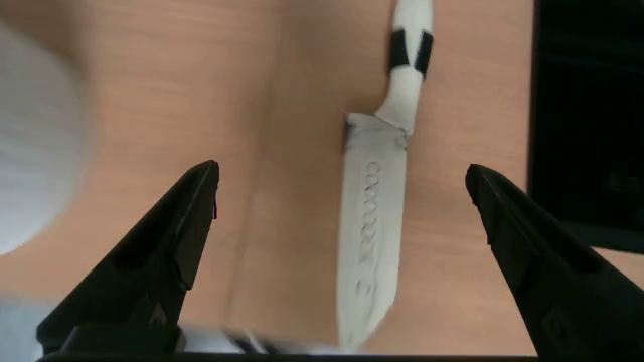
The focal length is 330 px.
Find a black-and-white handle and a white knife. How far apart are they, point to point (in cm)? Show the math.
Black-and-white handle: pixel (413, 35), depth ≈ 26.9 cm
White knife: pixel (378, 132), depth ≈ 25.9 cm
Gap in the image plane ≈ 8.7 cm
Depth gap = 26.9 − 25.9 = 1.0 cm
Distance = √(gap in the image plane² + depth gap²) = √(8.7² + 1.0²) = 8.8 cm
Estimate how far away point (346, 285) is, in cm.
24.0
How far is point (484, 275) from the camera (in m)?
0.25
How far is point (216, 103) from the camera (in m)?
0.27
